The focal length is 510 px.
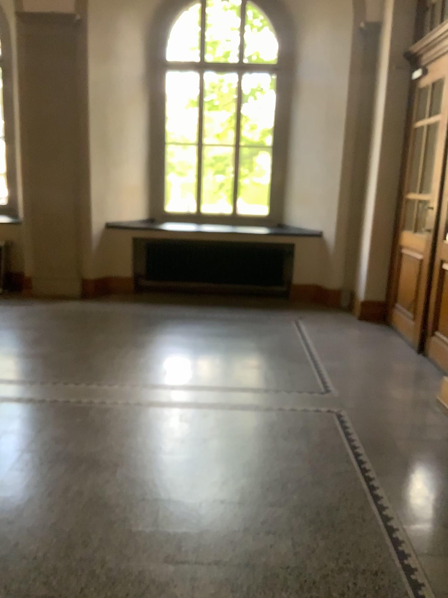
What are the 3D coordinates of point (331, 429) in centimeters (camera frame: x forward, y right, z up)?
(312, 67, -85)

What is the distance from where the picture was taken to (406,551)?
2098 millimetres

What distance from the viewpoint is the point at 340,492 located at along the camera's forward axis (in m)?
2.47

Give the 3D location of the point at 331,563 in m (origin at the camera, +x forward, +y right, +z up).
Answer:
(2.01, 0.43, -1.07)

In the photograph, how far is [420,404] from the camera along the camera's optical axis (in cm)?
356

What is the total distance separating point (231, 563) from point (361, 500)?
2.50 feet

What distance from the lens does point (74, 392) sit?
3.55 m

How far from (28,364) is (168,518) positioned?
2.29m

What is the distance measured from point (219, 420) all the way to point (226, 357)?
3.83ft

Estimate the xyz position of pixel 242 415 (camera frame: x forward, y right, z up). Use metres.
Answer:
(3.27, 0.13, -0.80)

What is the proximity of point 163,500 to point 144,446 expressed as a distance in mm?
519

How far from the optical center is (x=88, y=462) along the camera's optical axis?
8.73ft

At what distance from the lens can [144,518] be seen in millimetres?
2236

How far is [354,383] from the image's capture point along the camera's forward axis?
153 inches

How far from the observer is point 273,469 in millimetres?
2664

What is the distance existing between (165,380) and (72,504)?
5.07 ft

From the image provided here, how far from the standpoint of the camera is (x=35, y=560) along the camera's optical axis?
1974 mm
